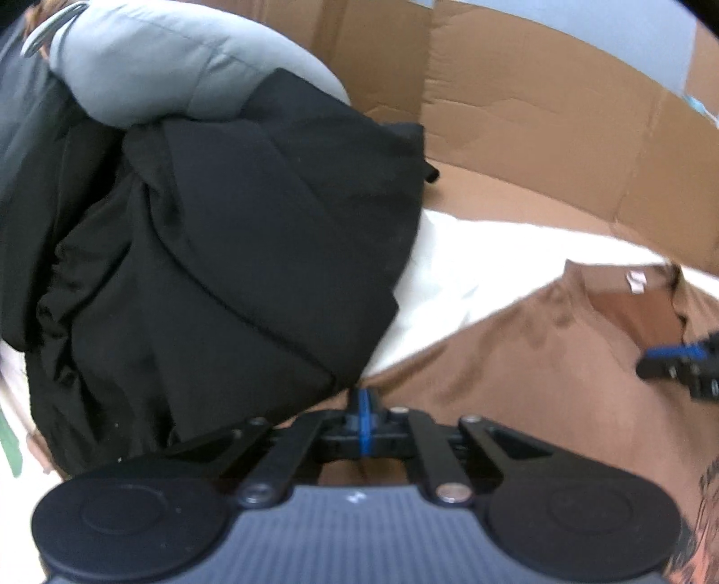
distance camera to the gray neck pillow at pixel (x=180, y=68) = 5 inches
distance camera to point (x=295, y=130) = 5 inches
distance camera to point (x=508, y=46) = 9 inches
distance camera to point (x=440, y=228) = 9 inches
